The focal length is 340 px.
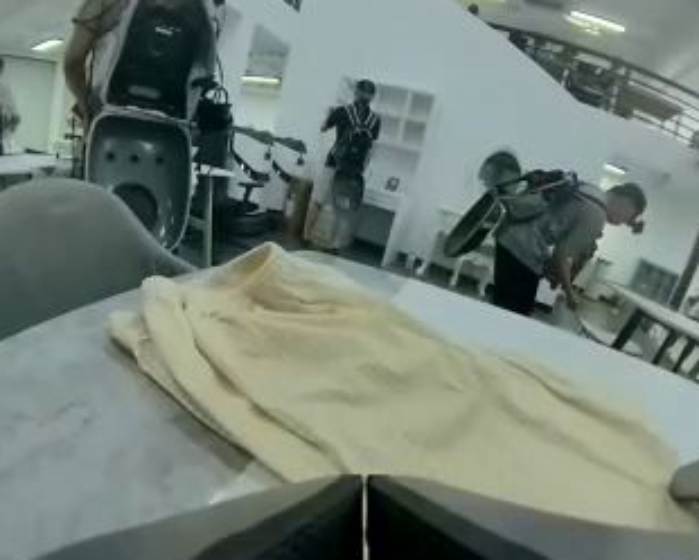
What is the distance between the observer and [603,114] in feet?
13.554

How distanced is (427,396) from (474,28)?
453.0cm

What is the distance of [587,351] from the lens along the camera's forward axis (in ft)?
1.572

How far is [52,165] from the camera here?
3.237 ft

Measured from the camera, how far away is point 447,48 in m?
3.491

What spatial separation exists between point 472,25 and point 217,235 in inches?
144.19

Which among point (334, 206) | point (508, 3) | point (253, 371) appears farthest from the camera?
point (508, 3)

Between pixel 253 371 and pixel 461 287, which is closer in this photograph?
pixel 253 371

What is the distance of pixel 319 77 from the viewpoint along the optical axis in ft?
13.598

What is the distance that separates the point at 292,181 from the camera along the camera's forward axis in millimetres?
3946

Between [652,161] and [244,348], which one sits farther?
[652,161]

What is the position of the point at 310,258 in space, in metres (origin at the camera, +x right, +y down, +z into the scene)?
(-0.071, -0.039, 0.607)

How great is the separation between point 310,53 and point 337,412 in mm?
5083

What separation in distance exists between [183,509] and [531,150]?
13.874 feet

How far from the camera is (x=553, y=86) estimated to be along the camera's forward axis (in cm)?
322.6

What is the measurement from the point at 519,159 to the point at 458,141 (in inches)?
28.24

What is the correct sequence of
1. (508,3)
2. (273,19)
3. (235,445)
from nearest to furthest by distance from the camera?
(235,445) → (273,19) → (508,3)

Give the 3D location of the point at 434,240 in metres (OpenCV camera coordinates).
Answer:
(0.961, -0.457, 3.805)

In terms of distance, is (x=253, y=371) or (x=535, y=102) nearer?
(x=253, y=371)

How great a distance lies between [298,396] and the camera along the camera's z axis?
0.756 ft

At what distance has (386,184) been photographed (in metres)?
4.104

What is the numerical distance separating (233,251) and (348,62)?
9.485ft

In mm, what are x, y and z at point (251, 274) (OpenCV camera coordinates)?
(-95, -6, 325)
